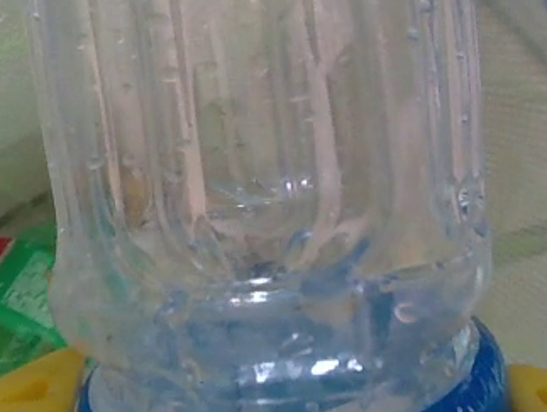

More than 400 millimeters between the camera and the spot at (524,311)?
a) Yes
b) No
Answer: b
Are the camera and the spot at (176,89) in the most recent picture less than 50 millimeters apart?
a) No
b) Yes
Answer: a
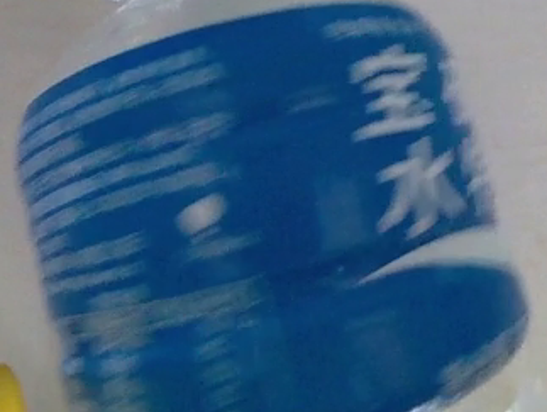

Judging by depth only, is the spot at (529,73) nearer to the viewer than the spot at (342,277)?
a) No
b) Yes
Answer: a
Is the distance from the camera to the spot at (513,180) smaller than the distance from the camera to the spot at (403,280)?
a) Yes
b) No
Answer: b
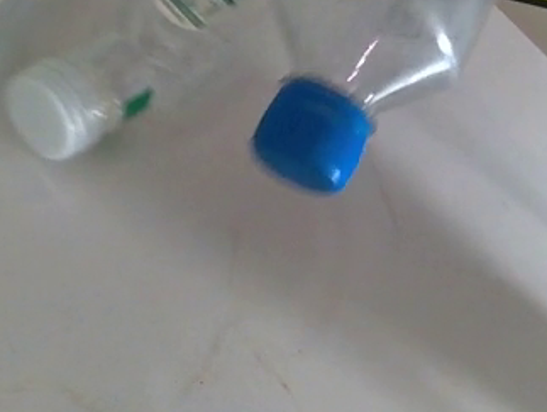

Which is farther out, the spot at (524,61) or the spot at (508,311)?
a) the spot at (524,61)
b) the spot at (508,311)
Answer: a
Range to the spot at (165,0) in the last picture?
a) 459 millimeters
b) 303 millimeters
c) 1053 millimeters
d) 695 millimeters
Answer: b
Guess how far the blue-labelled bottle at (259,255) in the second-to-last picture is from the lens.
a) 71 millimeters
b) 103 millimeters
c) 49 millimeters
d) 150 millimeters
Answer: a
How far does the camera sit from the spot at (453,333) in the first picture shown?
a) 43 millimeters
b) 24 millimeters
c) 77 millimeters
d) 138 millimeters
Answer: c
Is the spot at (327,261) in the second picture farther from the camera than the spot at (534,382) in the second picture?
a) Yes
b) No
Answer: b
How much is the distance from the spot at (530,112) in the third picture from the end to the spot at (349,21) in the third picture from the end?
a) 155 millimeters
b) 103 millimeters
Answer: a
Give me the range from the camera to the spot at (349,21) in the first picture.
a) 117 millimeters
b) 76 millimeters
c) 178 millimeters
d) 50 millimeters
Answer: b
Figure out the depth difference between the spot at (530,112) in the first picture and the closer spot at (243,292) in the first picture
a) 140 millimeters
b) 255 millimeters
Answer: a
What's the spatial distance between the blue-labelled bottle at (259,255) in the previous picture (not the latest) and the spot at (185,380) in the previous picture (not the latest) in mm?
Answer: 15 millimeters.
